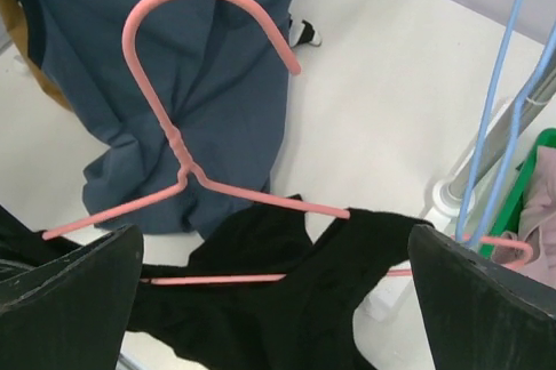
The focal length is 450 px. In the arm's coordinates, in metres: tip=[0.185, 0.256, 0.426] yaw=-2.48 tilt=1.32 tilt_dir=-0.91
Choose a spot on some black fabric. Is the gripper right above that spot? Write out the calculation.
Black fabric: pixel (208, 327)
Where the gripper would land: (275, 342)
Error right in the picture ≈ -0.053 m
Error up in the picture ≈ -0.004 m
Picture right, in the arm's axes = (cos(yaw), sin(yaw)) = (cos(-2.48), sin(-2.48)) = (-0.789, -0.614)
Picture up, in the arm's axes = (-sin(yaw), cos(yaw)) = (0.614, -0.789)
Move = error right × picture right + error up × picture up = -0.053 × (-0.789, -0.614) + (-0.004) × (0.614, -0.789) = (0.039, 0.036) m
Target = tip + move = (0.185, 0.256) + (0.039, 0.036) = (0.224, 0.292) m
Distance to move = √(0.039² + 0.036²) = 0.053 m
Lined up (within 0.02 m)? 0.053 ≥ 0.02, so no
